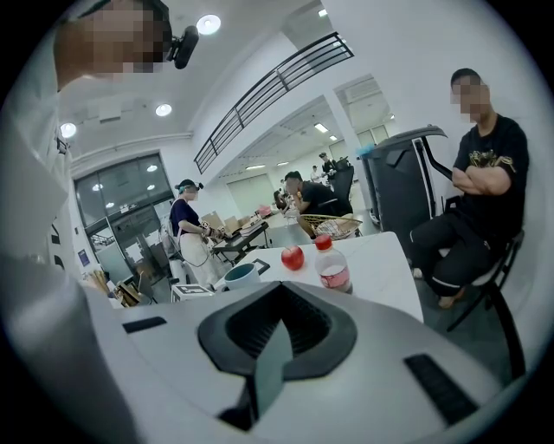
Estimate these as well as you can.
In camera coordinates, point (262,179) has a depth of 728 cm.
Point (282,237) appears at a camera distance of 302 cm.
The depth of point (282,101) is 219 cm.
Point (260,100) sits 253 cm from the camera.
